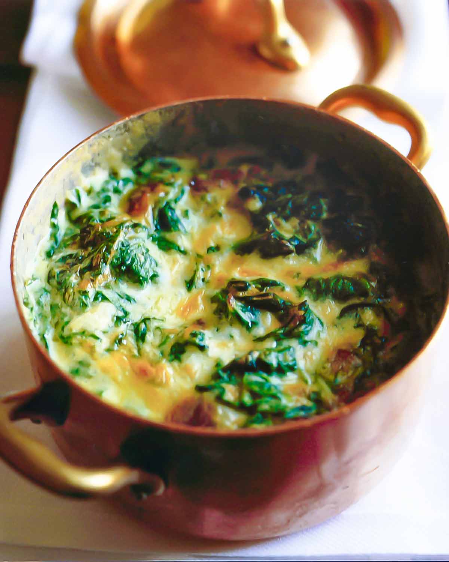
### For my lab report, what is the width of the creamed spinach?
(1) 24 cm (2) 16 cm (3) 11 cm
2

